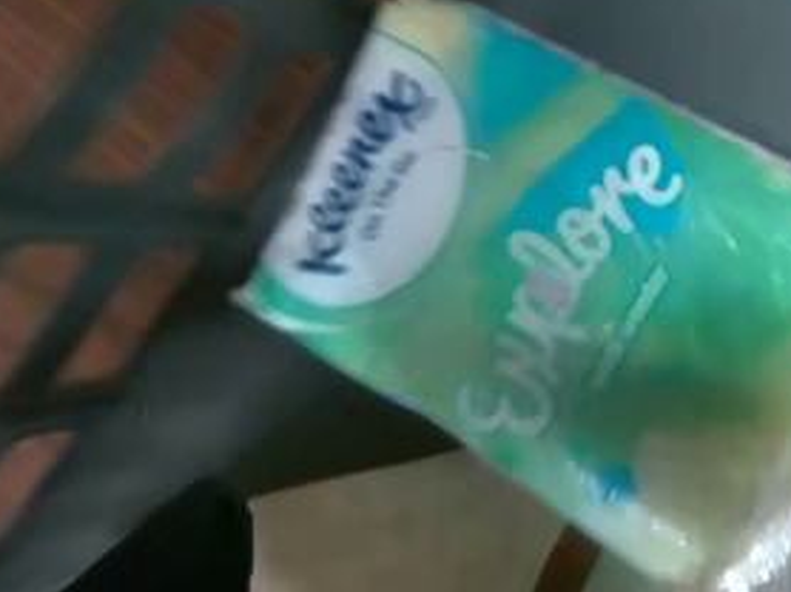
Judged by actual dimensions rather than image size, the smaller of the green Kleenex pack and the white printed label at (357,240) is the white printed label.
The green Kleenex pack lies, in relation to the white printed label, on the right side of it in the image.
